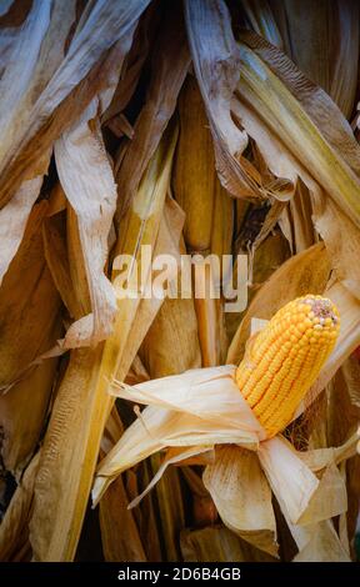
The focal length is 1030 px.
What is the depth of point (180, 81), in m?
1.20
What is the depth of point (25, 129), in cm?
108.2
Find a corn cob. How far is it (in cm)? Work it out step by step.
Position in the image: (288, 359)
Opposite edges: (256, 416), (320, 296)
Apparent span = √((320 - 256)² + (416 - 296)²) = 136 px
True span ≈ 14.0 cm
Depth = focal length · true span / apparent span = 1030 · 14.0 / 136 = 106.0 cm
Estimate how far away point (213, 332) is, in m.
1.21
